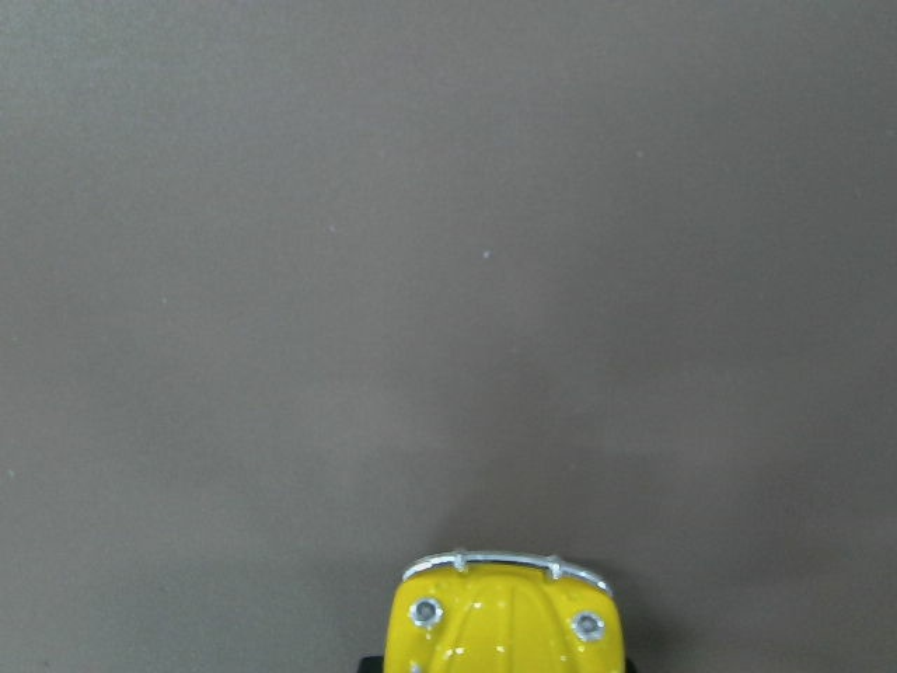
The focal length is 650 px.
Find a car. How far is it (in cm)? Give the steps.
Location: (471, 610)
Endpoints: (391, 611), (617, 611)
Apparent size = 617 - 391 = 226 px
True size: about 4.5 cm
Depth = focal length * true size / apparent size = 650 * 4.5 / 226 = 12.9 cm
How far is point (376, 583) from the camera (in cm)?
16.0
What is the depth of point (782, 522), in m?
0.149
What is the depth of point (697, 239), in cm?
14.2
